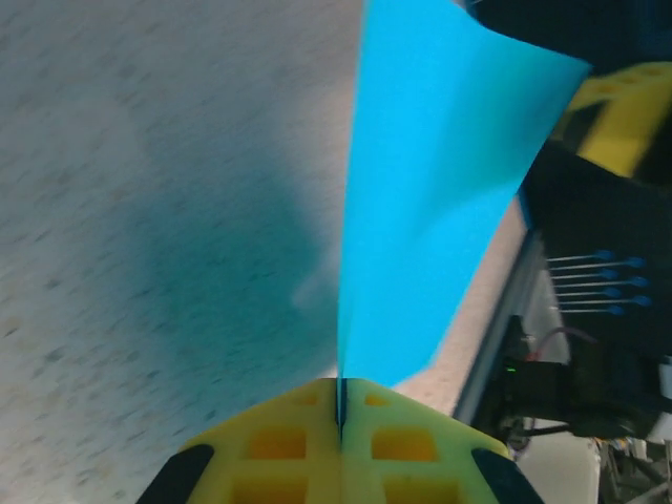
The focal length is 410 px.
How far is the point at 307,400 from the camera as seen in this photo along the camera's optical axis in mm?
79

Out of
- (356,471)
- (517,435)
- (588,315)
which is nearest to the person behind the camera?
(356,471)

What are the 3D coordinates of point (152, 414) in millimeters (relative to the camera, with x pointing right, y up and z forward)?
(-78, -69, 173)

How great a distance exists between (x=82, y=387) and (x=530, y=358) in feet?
1.866

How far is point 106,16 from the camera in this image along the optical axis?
176 millimetres

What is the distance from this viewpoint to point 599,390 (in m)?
0.382

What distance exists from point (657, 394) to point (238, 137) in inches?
16.48

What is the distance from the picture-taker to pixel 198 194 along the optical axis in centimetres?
20.2

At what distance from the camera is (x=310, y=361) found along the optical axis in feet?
0.812

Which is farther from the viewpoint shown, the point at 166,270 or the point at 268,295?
the point at 268,295

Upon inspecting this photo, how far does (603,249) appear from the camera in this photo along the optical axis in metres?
0.653

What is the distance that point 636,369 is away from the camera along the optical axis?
38.4cm

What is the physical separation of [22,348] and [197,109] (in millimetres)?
130

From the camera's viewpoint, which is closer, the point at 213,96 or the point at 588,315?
the point at 213,96

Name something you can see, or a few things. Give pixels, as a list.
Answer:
- sheet (437,179)

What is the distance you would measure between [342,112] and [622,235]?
554 mm

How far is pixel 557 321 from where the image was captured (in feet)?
2.361

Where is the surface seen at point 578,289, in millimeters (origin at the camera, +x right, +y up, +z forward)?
(421, -66, 705)
